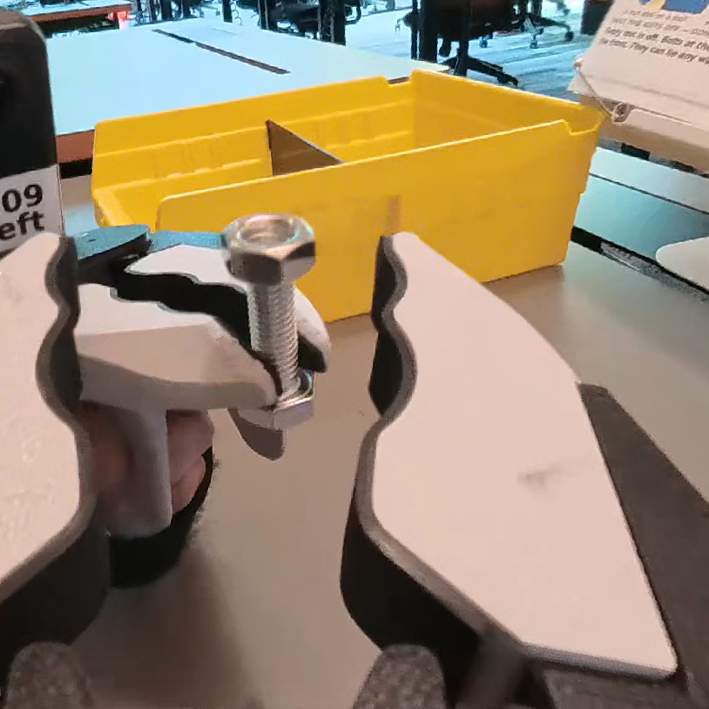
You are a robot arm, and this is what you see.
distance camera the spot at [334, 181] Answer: Approximately 37 cm
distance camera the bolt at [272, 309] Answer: Approximately 14 cm
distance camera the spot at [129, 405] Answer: Approximately 15 cm
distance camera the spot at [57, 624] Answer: Approximately 7 cm
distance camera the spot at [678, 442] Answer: Approximately 34 cm
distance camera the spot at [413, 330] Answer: Approximately 10 cm
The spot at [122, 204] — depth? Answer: Approximately 51 cm
